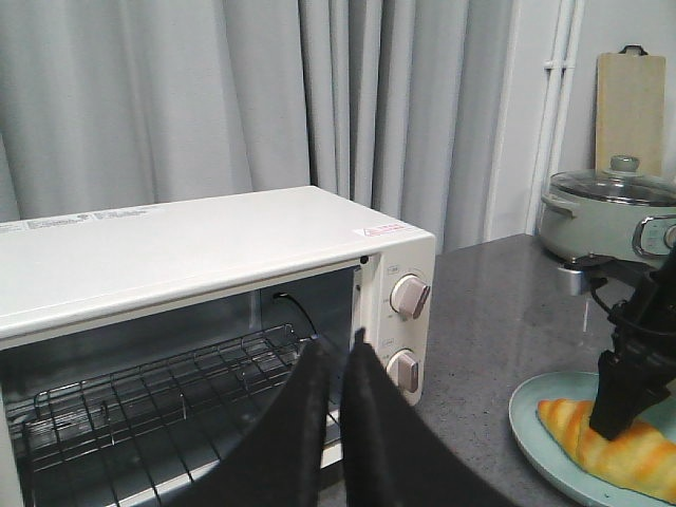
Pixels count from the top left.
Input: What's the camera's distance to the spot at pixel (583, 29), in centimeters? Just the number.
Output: 103.0
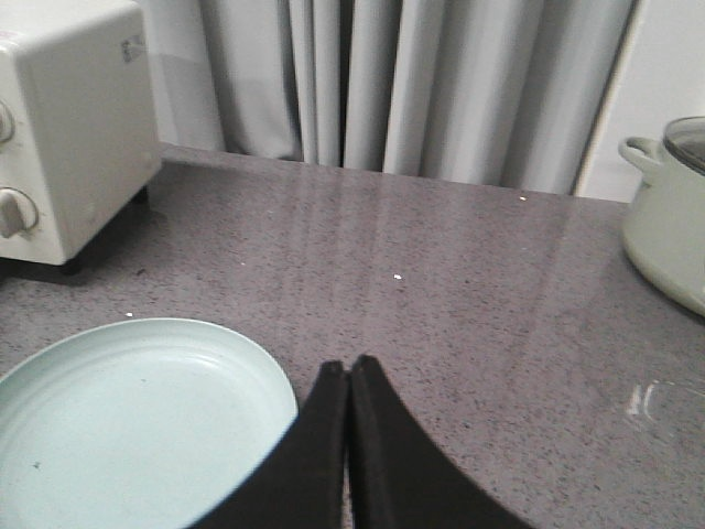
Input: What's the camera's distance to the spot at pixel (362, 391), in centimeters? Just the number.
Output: 9.7
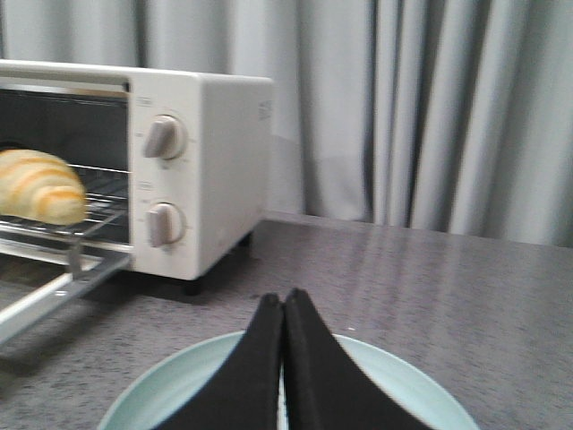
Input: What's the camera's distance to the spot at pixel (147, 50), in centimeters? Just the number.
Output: 73.0
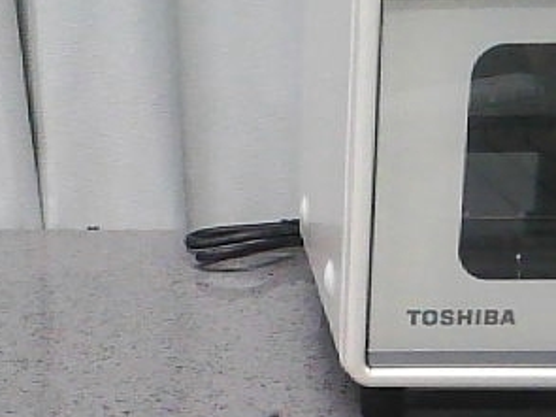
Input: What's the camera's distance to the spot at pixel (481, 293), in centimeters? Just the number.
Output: 34.7
